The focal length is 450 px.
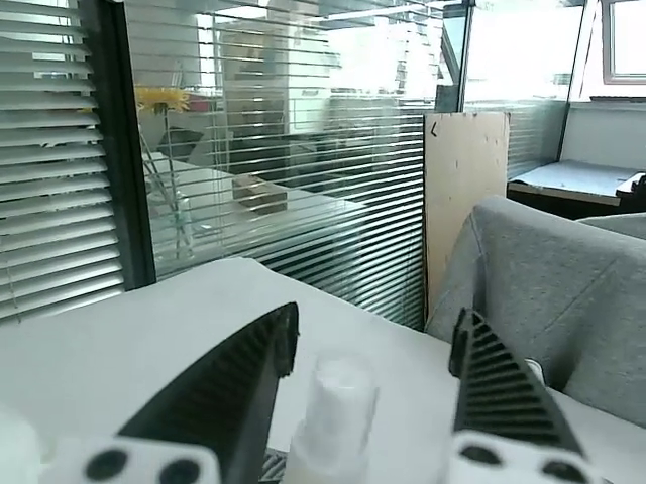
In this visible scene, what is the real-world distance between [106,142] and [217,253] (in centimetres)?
27.4

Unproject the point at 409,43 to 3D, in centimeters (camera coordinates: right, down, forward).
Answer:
(17.2, -44.8, 103.0)

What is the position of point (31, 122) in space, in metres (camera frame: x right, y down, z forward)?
(-0.364, -0.145, 0.551)

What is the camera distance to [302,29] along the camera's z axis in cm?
82.2

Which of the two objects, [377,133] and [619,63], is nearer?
[377,133]

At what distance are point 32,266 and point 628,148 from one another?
1.750m

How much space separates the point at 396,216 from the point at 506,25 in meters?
0.630

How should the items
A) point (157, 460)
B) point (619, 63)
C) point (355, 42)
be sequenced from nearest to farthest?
point (157, 460) < point (355, 42) < point (619, 63)

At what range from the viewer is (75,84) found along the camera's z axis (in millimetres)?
576

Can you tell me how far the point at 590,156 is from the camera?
1644 millimetres

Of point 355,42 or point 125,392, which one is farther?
point 355,42

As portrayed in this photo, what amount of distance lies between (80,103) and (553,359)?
0.656m

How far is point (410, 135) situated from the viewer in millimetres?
1116

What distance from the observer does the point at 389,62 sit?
100.0cm

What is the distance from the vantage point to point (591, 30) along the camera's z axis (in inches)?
62.34

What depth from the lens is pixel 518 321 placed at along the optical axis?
0.540 meters

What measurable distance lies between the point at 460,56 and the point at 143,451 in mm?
1264

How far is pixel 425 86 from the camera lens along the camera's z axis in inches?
43.47

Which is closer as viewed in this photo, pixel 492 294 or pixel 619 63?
pixel 492 294

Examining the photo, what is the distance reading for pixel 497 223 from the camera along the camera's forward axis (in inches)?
20.95

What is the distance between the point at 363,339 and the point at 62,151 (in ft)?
1.485

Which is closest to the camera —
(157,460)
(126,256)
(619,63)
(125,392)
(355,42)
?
(157,460)

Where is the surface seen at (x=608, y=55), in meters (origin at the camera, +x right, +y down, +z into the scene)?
(0.953, -0.646, 1.576)
